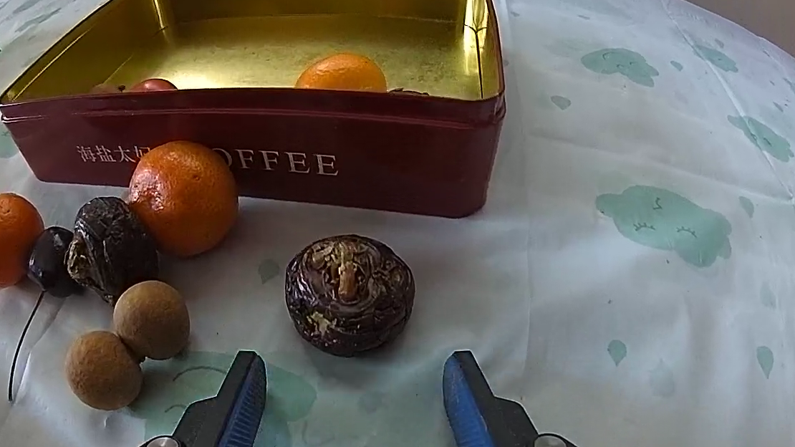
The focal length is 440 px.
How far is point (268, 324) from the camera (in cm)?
14.0
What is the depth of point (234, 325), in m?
0.140
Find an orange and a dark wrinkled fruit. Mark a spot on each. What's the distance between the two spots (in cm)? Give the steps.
Orange: pixel (181, 192), depth: about 13.5 cm
Dark wrinkled fruit: pixel (348, 289), depth: about 12.0 cm
Gap across the image: about 6.2 cm
Depth gap = 13.5 - 12.0 = 1.5 cm
Total distance = sqrt(gap across the image^2 + depth gap^2) = sqrt(6.2^2 + 1.5^2) = 6.4 cm
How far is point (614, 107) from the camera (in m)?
0.207
